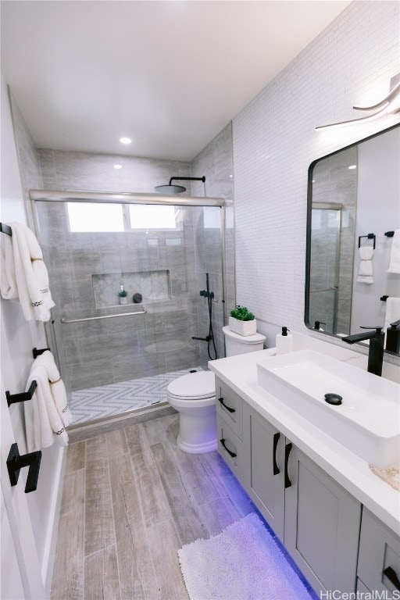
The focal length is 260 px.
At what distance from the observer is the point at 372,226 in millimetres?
1266

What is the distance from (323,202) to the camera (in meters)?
1.52

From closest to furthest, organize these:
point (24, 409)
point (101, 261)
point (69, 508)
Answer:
point (24, 409) → point (69, 508) → point (101, 261)

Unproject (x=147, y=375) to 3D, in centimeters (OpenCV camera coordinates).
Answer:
(-63, 90, 307)

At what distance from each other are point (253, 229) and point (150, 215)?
3.95 feet

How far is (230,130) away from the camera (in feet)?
7.62

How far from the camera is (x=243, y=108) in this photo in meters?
2.09

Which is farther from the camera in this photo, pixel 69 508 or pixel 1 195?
pixel 69 508

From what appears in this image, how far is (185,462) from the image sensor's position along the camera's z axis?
1927 millimetres

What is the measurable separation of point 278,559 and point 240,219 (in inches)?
90.6

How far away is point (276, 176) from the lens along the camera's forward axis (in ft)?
6.09

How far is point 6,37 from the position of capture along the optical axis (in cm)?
135

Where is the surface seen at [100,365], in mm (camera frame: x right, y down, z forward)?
(-1164, 762, 3020)

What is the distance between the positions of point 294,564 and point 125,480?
1.12 m

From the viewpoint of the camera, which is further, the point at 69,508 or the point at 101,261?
the point at 101,261

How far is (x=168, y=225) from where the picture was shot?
9.62 feet

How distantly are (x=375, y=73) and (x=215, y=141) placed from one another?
165 cm

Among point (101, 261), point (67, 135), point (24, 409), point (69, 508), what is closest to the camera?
point (24, 409)

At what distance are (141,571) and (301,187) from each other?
7.53 ft

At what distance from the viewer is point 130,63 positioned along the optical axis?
156 centimetres

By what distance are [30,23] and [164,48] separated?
26.3 inches

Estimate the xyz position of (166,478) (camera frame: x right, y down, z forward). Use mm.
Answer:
(-231, 1244, 1801)
